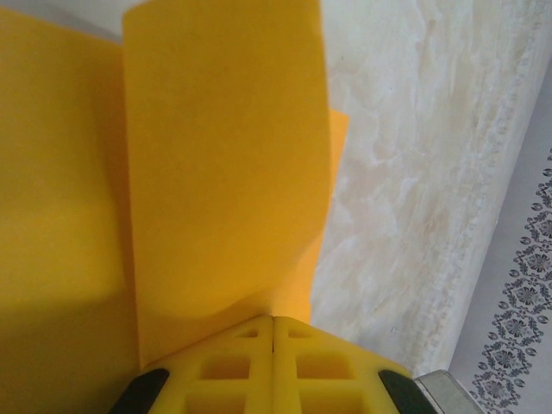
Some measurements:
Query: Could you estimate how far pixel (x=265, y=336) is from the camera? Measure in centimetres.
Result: 7.8 cm.
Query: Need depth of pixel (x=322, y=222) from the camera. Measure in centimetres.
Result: 9.6 cm.
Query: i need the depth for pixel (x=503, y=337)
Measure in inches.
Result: 23.0 in.
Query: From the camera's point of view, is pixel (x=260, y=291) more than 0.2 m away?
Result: Nope.
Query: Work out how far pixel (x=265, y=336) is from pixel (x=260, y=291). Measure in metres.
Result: 0.011 m.
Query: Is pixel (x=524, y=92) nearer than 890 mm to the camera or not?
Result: Yep.
